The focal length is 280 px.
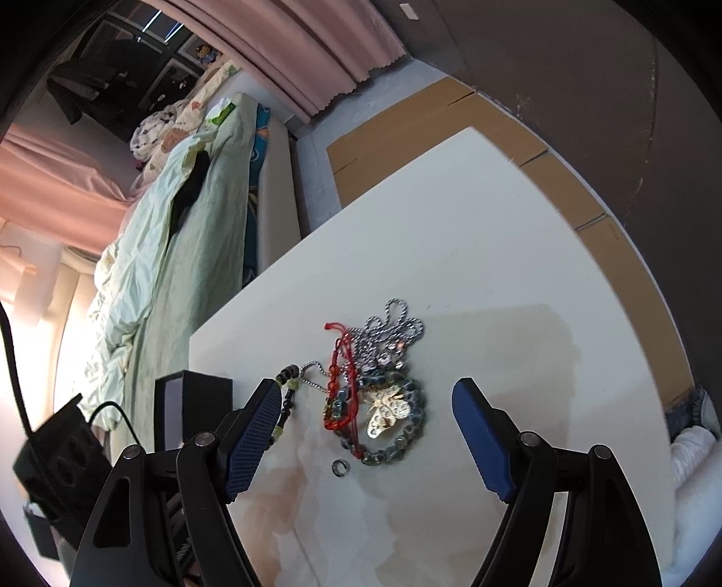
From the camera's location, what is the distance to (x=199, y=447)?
6.6 centimetres

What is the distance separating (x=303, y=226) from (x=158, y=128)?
1.448 m

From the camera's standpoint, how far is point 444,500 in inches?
5.11

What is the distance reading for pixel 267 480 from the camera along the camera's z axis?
205 millimetres

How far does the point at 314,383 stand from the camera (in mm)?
207

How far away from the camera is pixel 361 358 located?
0.621ft

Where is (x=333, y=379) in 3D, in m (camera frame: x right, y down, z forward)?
(-0.022, 0.049, 0.197)

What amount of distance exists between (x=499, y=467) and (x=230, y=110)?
1358 mm

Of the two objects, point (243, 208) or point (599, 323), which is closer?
point (599, 323)

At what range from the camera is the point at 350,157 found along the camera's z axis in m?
1.012

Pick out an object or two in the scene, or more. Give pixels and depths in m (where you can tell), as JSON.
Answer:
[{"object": "blue-grey bead bracelet", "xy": [406, 429]}, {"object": "gold butterfly pendant", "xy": [388, 411], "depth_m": 0.166}, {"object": "small ring", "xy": [339, 468]}]

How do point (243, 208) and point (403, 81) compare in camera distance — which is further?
point (403, 81)

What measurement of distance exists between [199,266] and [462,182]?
0.473 m

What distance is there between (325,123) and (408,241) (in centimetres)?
143.2

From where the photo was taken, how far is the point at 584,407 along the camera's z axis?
102 millimetres

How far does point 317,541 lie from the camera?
162 mm

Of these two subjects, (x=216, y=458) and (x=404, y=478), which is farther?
(x=404, y=478)

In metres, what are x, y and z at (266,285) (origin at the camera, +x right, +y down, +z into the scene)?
(-0.103, -0.027, 0.279)
